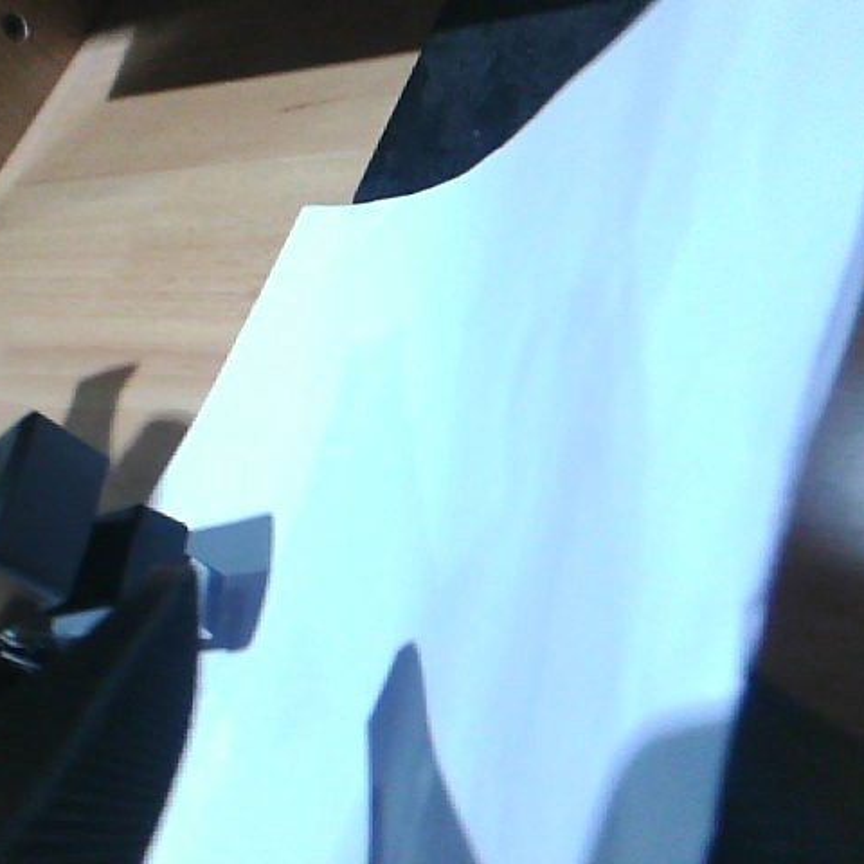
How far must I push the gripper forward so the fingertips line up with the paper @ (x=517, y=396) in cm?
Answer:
approx. 7.3 cm
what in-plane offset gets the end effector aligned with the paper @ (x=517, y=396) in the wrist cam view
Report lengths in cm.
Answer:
3.0 cm right, 0.5 cm up
